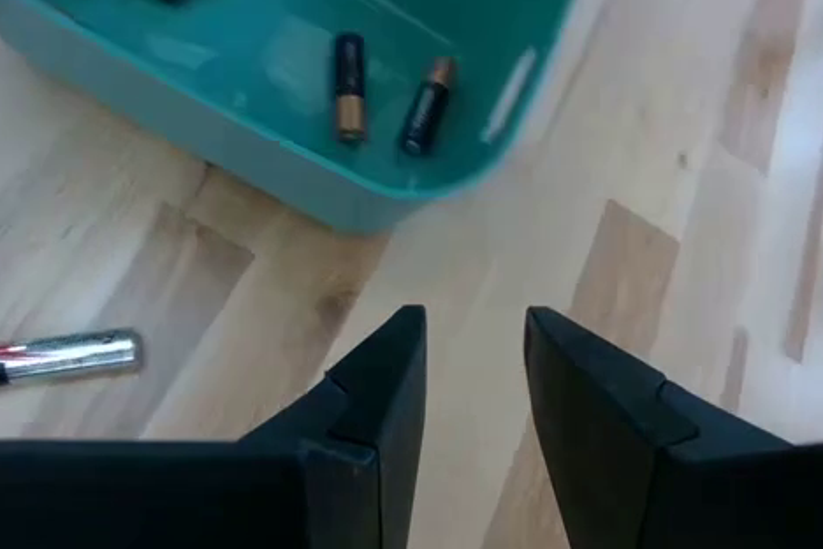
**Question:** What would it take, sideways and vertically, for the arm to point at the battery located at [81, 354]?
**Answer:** left 124 mm and down 44 mm

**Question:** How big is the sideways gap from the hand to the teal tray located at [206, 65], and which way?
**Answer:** left 102 mm

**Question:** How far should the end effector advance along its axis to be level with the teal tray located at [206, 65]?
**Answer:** ~150 mm

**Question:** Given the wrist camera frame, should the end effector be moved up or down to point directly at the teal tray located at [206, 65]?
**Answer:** up

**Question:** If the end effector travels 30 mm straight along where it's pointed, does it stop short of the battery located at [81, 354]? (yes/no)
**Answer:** yes

